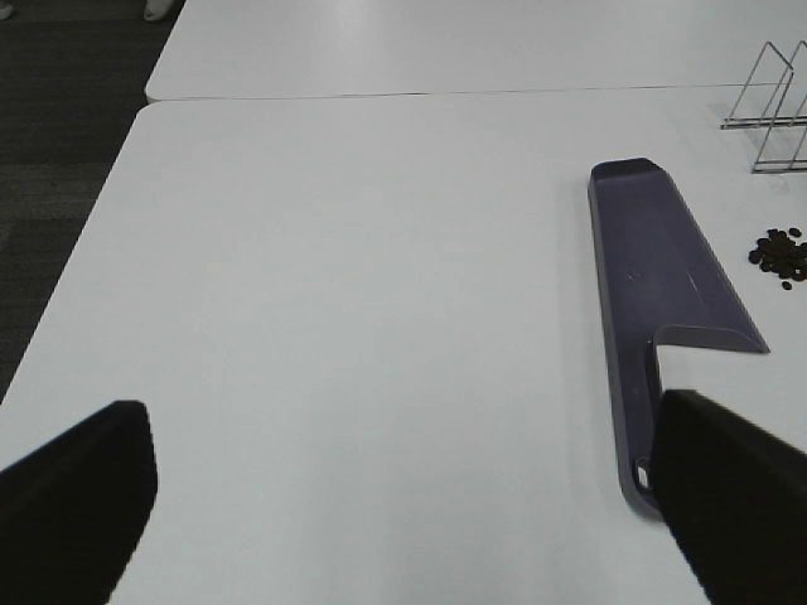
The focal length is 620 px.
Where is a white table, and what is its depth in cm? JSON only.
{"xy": [354, 279], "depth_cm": 50.0}
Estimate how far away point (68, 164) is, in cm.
181.8
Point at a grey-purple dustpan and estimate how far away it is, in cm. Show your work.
Location: (656, 279)
Endpoints: (605, 342), (754, 326)
Span in pixels = √((754 − 605)² + (342 − 326)²) = 150 px
Actual span ≈ 11.6 cm
Distance from the camera = focal length × actual span / span in pixels = 620 × 11.6 / 150 = 47.9 cm
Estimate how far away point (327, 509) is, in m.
0.379
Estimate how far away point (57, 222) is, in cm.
166.2
